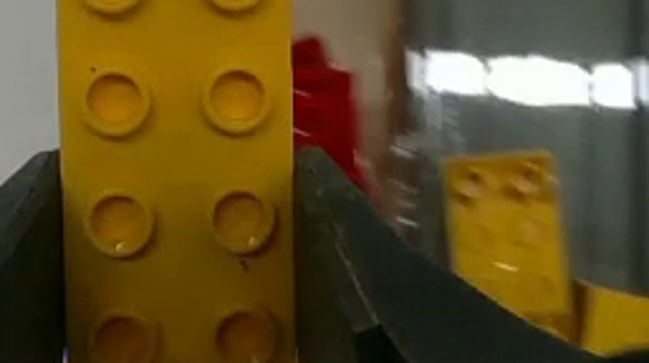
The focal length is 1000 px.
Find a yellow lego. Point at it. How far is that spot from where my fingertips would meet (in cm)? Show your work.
Where the fingertips would meet: at (184, 171), depth ≈ 14.9 cm
Yellow lego: at (172, 8), depth ≈ 13.0 cm
Forward = object depth - fingertip depth = 13.0 - 14.9 = -1.9 cm
Right of the fingertips ≈ -0.1 cm
Down from the fingertips ≈ -2.4 cm
Total distance = sqrt(forward^2 + right^2 + down^2) = sqrt((-1.9)^2 + (-0.1)^2 + (-2.4)^2) = 3.1 cm
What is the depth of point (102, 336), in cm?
13.2
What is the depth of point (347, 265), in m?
0.10
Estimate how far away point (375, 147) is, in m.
0.29
